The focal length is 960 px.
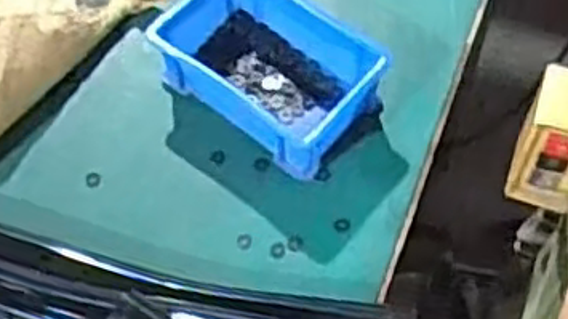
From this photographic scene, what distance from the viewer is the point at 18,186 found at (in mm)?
673

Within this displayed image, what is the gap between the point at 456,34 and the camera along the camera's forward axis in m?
0.716

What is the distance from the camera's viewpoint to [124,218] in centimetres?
66.1

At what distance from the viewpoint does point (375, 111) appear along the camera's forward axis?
68.4cm

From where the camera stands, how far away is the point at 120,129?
0.696 meters

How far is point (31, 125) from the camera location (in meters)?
0.698

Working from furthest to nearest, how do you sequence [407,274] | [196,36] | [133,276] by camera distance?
[407,274]
[196,36]
[133,276]

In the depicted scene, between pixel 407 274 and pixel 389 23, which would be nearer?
pixel 389 23

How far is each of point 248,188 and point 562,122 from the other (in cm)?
21.3

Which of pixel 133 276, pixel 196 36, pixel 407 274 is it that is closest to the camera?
pixel 133 276

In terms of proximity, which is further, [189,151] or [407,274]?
[407,274]

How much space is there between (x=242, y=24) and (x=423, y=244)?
818 mm

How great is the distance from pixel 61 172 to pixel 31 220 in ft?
0.145

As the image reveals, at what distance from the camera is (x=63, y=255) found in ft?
2.087

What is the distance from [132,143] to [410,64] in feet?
0.692

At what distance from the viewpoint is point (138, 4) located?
731mm

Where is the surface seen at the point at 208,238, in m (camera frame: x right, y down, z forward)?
(-0.051, 0.053, 0.648)

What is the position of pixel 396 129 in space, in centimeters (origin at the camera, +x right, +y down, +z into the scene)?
(8.0, -2.2, 68.7)

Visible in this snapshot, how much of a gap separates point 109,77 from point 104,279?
0.161 metres

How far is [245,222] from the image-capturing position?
652 mm

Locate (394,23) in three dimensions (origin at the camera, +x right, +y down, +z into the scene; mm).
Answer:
(83, -102, 720)
